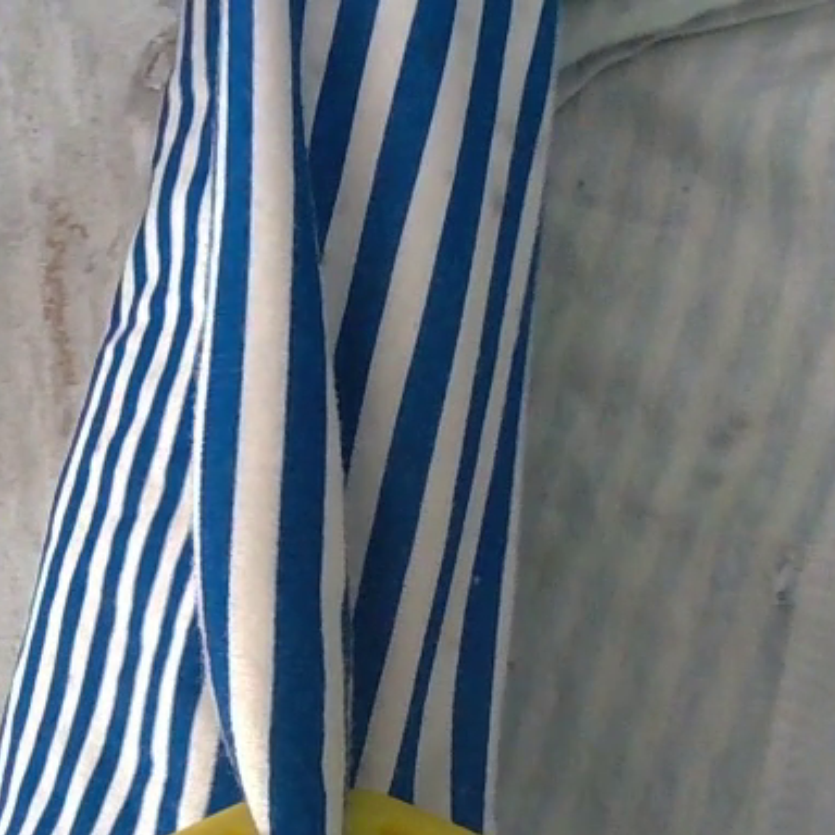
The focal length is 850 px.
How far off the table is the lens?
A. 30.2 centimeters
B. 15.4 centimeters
B

